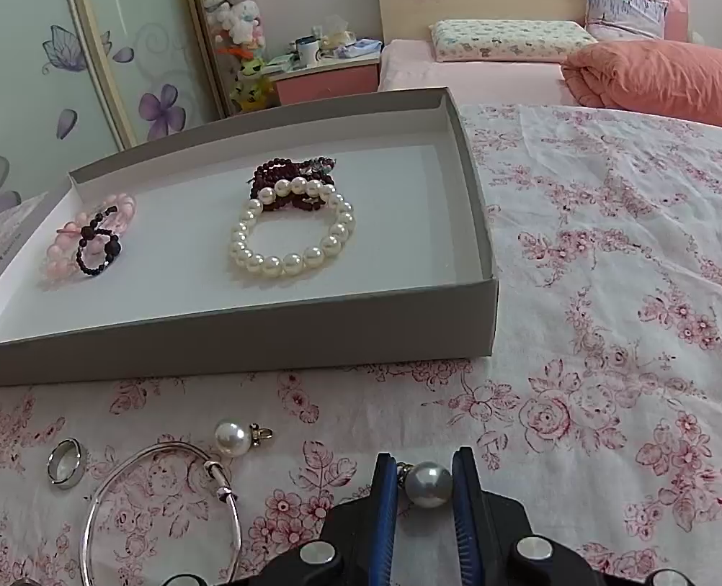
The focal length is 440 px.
distance between pixel (721, 224) and pixel (285, 483) (m):
0.254
distance between pixel (326, 492) and pixel (589, 65) (m):
1.321
distance between pixel (514, 357) and pixel (718, 497) (m):
0.087
closer: pixel (61, 250) or pixel (285, 483):
pixel (285, 483)
pixel (721, 224) z-depth (m):
0.188
pixel (718, 497) range from camera (m):
0.092
